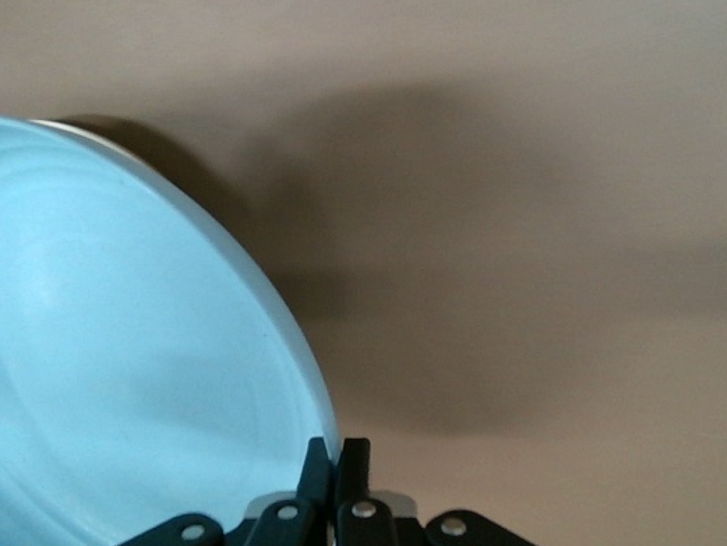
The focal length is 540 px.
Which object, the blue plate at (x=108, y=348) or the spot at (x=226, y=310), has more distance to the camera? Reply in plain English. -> Of the blue plate at (x=108, y=348) and the spot at (x=226, y=310), the camera is farther from the blue plate at (x=108, y=348).
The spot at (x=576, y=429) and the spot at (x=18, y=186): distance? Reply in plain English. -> Measured point to point, the spot at (x=576, y=429) and the spot at (x=18, y=186) are 26.1 centimetres apart.
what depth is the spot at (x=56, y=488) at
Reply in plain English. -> The spot at (x=56, y=488) lies at roughly 22.9 centimetres from the camera.
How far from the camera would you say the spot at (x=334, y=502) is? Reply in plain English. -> The z-distance from the camera to the spot at (x=334, y=502) is 12.9 centimetres.
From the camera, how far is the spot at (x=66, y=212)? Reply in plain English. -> The range from the camera to the spot at (x=66, y=212) is 18.3 centimetres.
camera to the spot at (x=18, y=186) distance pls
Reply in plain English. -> The spot at (x=18, y=186) lies at roughly 18.0 centimetres from the camera.
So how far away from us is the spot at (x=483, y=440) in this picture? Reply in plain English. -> The distance between the lens and the spot at (x=483, y=440) is 28.6 centimetres.
